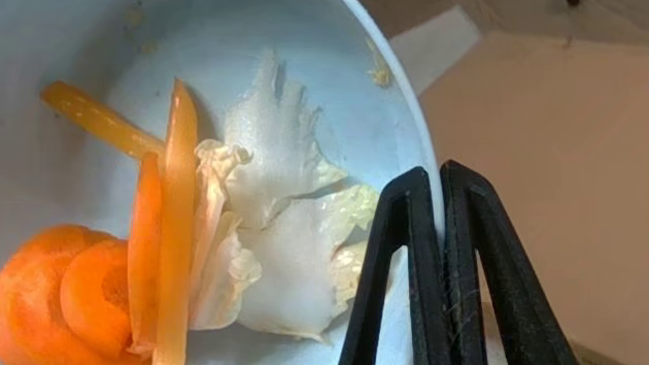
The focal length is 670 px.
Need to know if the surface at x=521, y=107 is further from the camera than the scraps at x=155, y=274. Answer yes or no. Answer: Yes
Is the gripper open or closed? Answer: The gripper's two black fingers are nearly closed, with the rim of the bowl between them.
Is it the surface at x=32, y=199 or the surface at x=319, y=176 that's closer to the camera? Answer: surface at x=319, y=176
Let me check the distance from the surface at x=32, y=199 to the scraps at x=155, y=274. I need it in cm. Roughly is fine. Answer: 5
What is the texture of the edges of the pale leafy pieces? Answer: Ragged and crinkled
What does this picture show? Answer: A black gripper holds the rim of a pale bowl containing orange slices and strips and some pale leafy pieces, above a tan surface.
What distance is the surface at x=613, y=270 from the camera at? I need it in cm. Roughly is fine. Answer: 62
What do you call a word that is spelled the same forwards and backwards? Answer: It is called a palindrome.
